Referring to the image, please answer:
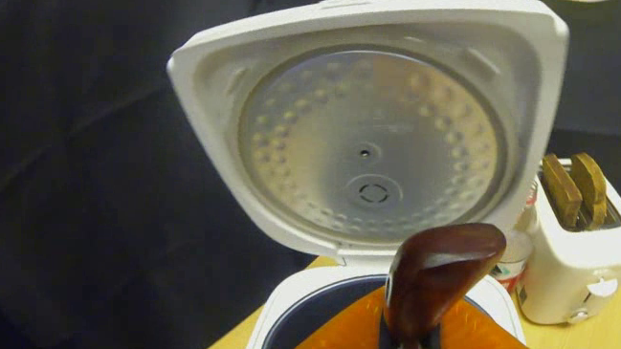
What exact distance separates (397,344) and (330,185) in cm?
14.8

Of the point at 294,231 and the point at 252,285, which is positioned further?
the point at 252,285

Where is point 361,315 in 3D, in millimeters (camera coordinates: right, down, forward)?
(17, 65, 112)

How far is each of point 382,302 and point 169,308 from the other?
0.969 m

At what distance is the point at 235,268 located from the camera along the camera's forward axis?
40.73 inches

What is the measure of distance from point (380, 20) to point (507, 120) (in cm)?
9.2

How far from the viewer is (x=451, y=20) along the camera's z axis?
0.114m

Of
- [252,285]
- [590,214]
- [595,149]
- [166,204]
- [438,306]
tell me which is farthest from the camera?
[252,285]

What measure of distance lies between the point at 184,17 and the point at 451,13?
0.685 m

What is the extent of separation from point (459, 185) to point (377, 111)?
0.264 ft

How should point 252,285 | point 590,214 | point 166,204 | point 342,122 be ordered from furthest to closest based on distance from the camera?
1. point 252,285
2. point 166,204
3. point 590,214
4. point 342,122

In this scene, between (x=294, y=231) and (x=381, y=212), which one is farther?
(x=294, y=231)

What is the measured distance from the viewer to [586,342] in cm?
21.3

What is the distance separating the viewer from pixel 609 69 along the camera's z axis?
29.4cm

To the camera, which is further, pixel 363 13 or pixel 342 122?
pixel 342 122

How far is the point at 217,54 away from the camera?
6.49 inches

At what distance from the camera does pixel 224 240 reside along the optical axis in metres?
0.999

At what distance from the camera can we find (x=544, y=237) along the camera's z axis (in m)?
0.243

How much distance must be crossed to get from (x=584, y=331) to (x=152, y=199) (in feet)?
3.283

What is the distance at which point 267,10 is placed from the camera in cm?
60.4

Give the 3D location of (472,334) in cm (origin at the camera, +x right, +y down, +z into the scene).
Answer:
(5.2, 6.7, 8.5)

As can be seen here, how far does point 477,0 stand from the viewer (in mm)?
105

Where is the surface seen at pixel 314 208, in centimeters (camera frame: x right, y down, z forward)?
(0.2, 3.2, 25.4)
